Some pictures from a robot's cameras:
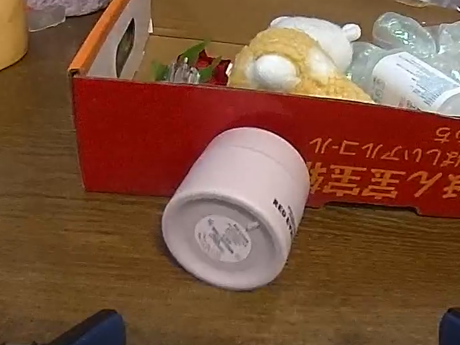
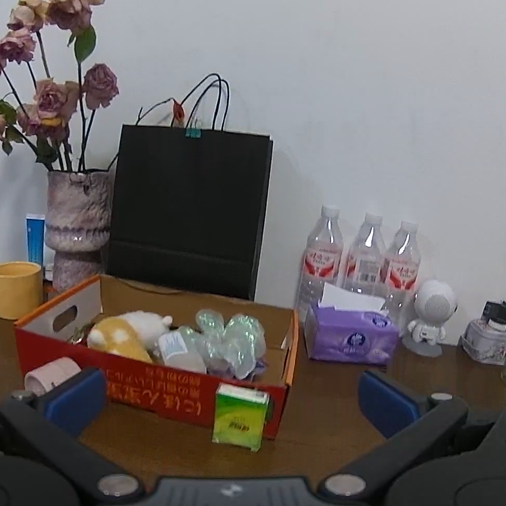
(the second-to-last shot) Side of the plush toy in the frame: right.
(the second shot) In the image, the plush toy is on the left.
